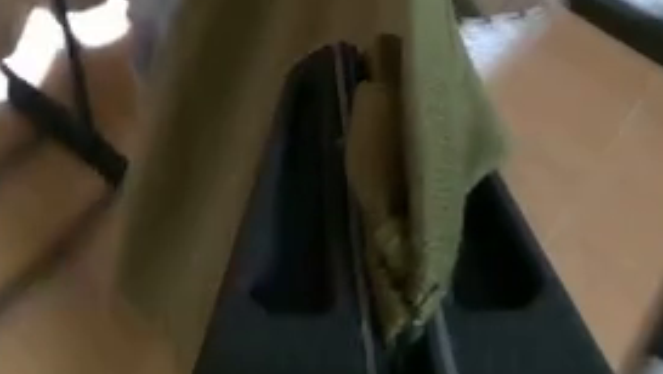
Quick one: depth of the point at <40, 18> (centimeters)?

About 119.9 cm.

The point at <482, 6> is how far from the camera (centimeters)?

About 102.8 cm.

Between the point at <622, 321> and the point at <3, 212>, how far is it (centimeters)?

About 90.6 cm.

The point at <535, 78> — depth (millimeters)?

About 1400 mm.

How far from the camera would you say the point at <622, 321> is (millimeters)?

About 1201 mm.

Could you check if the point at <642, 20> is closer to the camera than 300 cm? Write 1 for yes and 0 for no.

1

